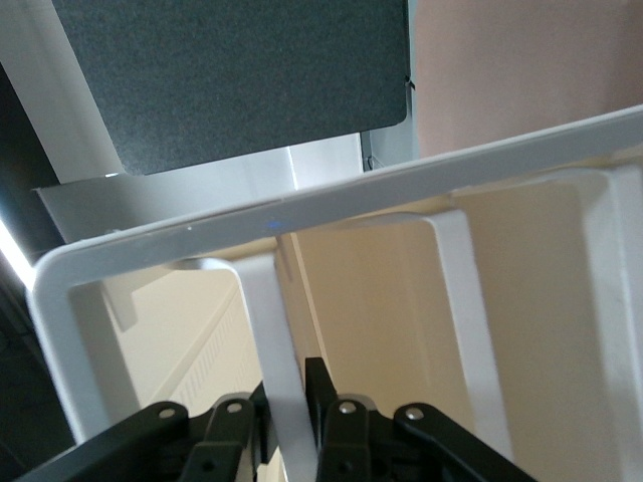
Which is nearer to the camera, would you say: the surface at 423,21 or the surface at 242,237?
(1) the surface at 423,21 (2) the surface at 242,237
(2)
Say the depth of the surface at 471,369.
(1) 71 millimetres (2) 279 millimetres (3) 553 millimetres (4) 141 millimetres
(4)
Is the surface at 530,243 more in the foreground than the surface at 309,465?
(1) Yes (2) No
(2)
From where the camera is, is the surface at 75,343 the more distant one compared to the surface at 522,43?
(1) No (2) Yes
(1)
